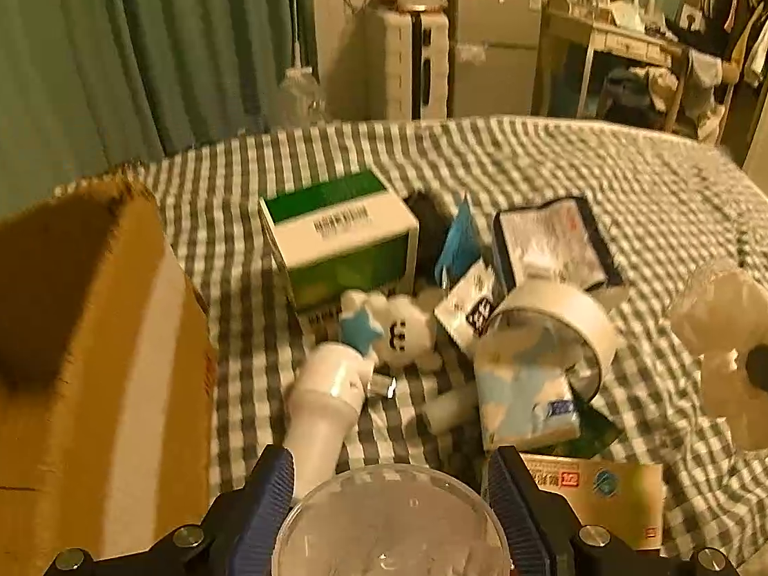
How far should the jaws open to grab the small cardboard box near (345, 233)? 9.2 cm
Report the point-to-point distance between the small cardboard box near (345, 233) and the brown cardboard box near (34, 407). Roughly 28.2 cm.
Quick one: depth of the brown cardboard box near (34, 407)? It's roughly 25.0 cm from the lens.
